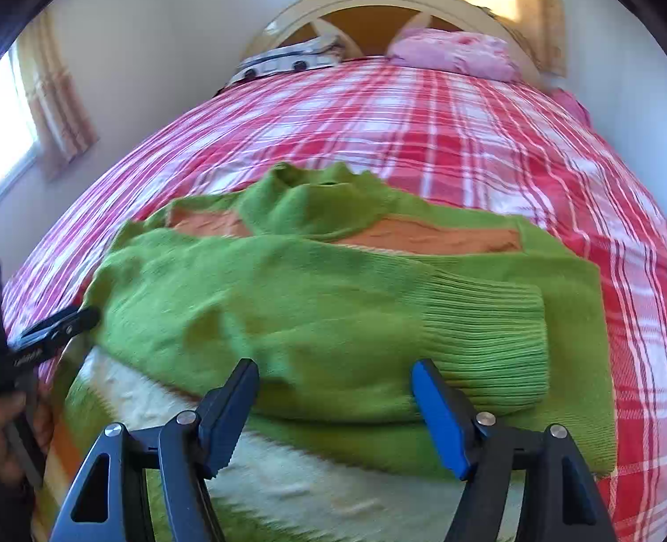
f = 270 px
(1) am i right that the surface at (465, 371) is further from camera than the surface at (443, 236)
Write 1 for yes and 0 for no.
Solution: 0
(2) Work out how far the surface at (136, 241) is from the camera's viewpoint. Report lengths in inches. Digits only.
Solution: 8.8
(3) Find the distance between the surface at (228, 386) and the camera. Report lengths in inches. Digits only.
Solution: 3.3
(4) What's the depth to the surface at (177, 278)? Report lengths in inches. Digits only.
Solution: 6.7
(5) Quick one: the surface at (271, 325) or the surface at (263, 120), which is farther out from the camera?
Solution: surface at (263, 120)
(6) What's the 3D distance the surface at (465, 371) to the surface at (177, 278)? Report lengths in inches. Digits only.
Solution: 7.3
